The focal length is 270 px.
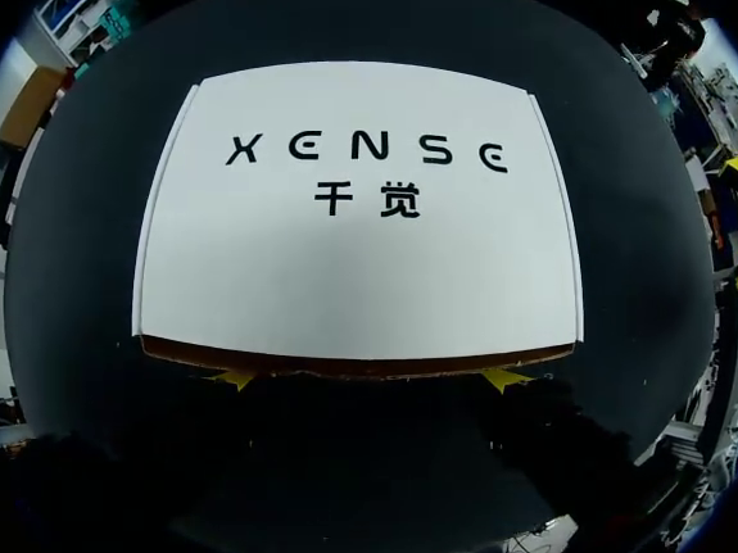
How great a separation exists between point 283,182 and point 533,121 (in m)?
0.11

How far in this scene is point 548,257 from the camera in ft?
0.28

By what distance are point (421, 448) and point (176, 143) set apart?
0.604 ft

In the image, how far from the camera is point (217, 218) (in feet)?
0.27

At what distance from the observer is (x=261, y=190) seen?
82mm

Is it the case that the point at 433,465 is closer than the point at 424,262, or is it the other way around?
the point at 424,262

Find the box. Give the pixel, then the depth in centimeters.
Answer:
[360,223], 8.2 centimeters

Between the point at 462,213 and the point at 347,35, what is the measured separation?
0.660ft

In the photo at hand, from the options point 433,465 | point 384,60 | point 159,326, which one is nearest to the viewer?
point 159,326

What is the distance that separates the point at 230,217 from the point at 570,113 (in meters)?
0.27

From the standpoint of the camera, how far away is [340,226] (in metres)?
0.08

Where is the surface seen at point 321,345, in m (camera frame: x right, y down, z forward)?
(-0.014, 0.020, 0.077)

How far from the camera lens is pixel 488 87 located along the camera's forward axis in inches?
3.65

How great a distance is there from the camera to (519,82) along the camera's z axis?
0.16 meters

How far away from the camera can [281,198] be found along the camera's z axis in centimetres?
8.2

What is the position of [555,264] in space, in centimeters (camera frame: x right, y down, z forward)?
(7.0, -0.4, 8.5)

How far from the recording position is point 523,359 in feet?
0.28

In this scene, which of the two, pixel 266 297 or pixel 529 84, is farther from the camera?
pixel 529 84
